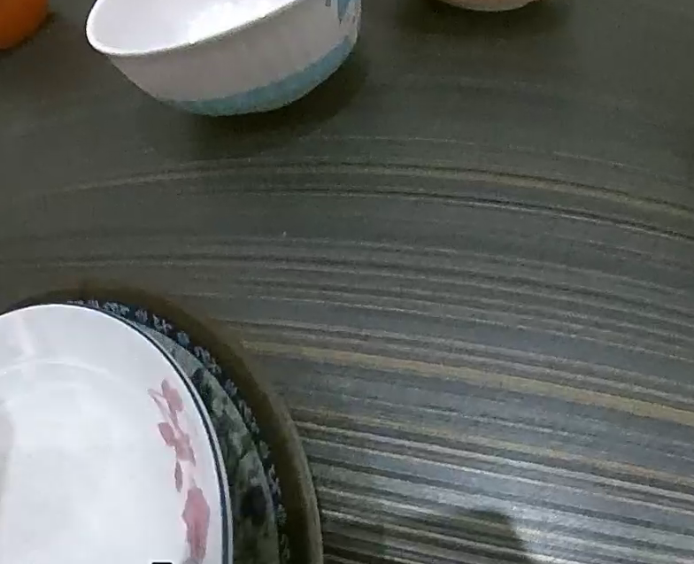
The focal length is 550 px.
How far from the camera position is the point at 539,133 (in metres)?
0.199

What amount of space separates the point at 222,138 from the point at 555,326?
150 millimetres

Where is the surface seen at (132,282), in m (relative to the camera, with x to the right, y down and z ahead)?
(-0.079, -0.002, 0.194)

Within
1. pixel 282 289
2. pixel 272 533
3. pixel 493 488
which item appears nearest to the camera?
pixel 272 533

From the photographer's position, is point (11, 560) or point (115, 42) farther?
point (115, 42)

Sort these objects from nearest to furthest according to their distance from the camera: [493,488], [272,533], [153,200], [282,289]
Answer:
[272,533] → [493,488] → [282,289] → [153,200]

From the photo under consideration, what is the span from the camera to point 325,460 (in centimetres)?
14.7

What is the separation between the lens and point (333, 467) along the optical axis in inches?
5.76

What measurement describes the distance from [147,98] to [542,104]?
183mm

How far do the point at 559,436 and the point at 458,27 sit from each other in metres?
0.190

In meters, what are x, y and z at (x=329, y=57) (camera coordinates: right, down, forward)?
(-0.002, -0.091, 0.208)

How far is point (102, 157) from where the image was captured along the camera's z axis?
239mm

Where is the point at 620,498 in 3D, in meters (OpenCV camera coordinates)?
(0.080, 0.052, 0.130)

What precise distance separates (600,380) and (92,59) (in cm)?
31.4

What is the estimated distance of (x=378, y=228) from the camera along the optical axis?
0.610 feet

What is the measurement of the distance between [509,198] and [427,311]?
5.4 cm

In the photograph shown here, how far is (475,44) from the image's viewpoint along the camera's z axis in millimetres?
232

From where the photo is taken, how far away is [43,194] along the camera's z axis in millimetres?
236

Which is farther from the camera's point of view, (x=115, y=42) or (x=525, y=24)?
(x=525, y=24)

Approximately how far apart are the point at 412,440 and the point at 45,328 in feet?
0.381

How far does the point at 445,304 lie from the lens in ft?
0.550

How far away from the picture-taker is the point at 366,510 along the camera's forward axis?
0.456ft
